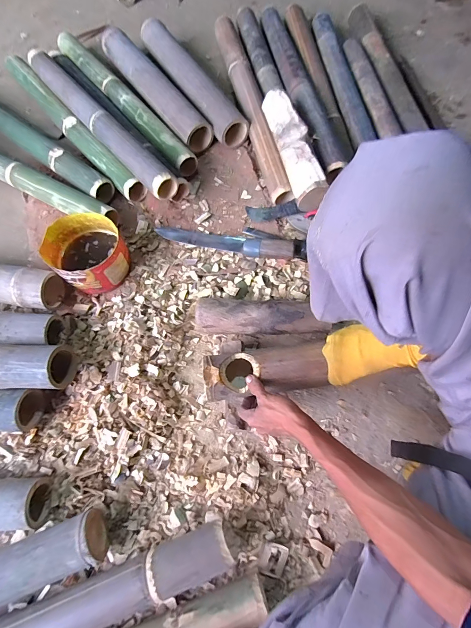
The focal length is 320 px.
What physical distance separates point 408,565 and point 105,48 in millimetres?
1258

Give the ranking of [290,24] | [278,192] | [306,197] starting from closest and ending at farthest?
[306,197]
[278,192]
[290,24]

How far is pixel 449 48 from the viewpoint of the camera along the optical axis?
0.851m

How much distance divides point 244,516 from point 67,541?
272 millimetres

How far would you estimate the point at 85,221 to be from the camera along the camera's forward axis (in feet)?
2.205

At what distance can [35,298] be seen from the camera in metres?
0.615

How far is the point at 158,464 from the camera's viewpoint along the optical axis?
572 mm

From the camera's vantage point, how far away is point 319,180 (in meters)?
0.626

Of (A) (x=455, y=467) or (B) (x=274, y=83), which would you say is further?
(B) (x=274, y=83)

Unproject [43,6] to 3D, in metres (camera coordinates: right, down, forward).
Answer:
(-0.613, -0.983, 1.015)

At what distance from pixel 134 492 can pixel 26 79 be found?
1.055m

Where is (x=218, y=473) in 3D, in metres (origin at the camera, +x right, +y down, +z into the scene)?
(-0.030, 0.282, 0.560)

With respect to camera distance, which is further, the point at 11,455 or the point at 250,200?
the point at 250,200

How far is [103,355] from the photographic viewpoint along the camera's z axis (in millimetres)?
614

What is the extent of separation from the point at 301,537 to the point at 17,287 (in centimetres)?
68.3

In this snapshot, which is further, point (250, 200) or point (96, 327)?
point (250, 200)

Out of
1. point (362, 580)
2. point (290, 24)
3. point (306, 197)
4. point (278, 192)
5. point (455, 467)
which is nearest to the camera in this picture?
point (362, 580)

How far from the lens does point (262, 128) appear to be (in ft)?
2.416

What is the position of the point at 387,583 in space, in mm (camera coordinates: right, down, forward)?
(148, 263, 309)

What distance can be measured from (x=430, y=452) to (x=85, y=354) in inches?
23.99

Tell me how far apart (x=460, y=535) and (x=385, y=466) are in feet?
0.937

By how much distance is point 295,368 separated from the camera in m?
0.525

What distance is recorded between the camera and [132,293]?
67.3 centimetres
